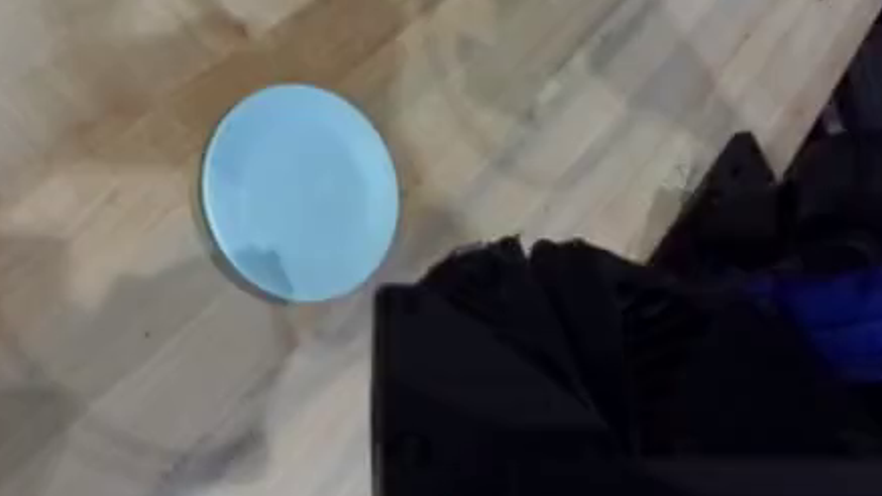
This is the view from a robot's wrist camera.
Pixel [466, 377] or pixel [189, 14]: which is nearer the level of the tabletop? pixel [189, 14]
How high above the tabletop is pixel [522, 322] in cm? 24.4 cm
